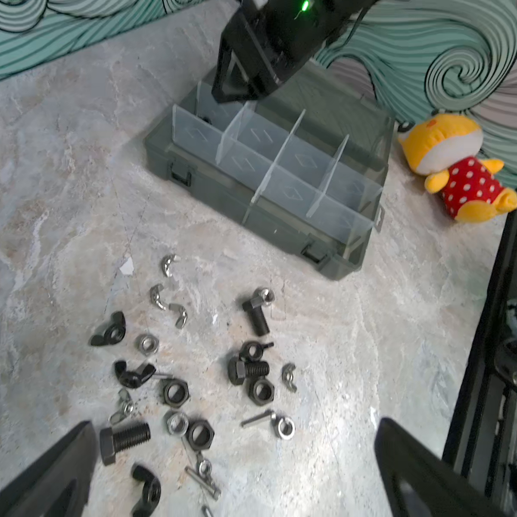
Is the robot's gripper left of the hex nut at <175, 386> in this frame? No.
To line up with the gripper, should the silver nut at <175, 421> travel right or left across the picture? Right.
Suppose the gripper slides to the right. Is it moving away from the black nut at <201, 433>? Yes.
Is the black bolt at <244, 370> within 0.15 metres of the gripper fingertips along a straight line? No.
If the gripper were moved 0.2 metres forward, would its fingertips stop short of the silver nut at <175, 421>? No.
